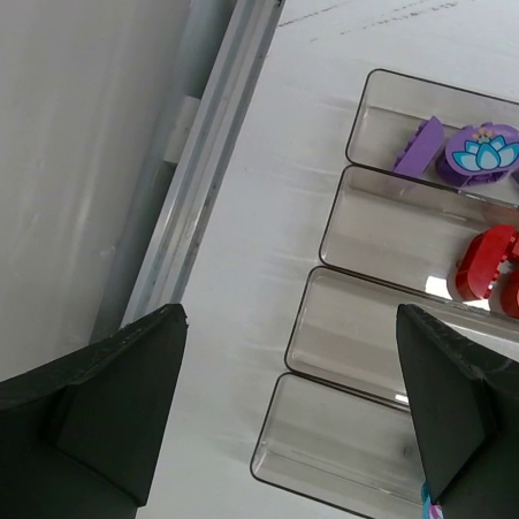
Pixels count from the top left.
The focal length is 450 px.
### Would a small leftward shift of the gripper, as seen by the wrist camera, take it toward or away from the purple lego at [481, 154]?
Away from

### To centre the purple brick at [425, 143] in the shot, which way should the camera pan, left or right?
Right

